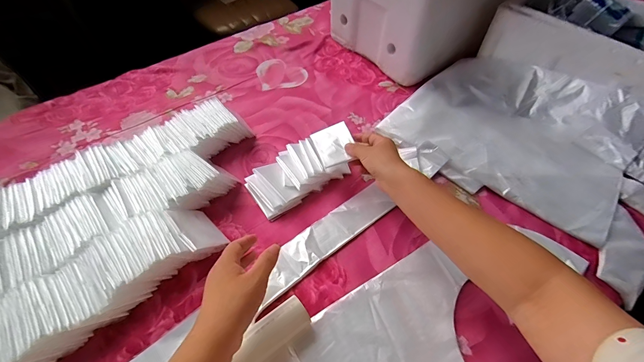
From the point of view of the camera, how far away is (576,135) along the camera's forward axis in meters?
0.556

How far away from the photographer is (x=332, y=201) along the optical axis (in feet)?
1.646

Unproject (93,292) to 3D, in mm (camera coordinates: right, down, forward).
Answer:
(-279, 135, 369)

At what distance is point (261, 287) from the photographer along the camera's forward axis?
0.287m

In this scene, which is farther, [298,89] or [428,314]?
[298,89]

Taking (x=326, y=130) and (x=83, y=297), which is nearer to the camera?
(x=83, y=297)

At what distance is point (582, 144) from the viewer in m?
0.554

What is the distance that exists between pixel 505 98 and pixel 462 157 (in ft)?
0.594

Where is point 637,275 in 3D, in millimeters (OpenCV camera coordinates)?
(448, 134, 430)

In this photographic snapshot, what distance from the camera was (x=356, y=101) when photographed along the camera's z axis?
2.142 ft

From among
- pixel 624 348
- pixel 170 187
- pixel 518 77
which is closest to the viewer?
pixel 624 348

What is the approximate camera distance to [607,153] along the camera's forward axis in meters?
0.539

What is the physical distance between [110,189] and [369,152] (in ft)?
1.286

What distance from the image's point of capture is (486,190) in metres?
0.513

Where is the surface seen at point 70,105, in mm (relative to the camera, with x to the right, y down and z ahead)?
(-518, -155, 623)

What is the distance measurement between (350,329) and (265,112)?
438 mm

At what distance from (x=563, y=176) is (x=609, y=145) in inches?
4.38

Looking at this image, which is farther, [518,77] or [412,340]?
[518,77]

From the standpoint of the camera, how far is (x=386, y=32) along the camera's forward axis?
0.634m

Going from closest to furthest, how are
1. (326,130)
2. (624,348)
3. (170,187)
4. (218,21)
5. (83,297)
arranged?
1. (624,348)
2. (83,297)
3. (170,187)
4. (326,130)
5. (218,21)

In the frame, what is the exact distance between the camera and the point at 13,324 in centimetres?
33.8

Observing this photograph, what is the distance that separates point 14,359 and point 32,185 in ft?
0.814

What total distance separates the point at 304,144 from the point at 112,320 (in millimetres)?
368
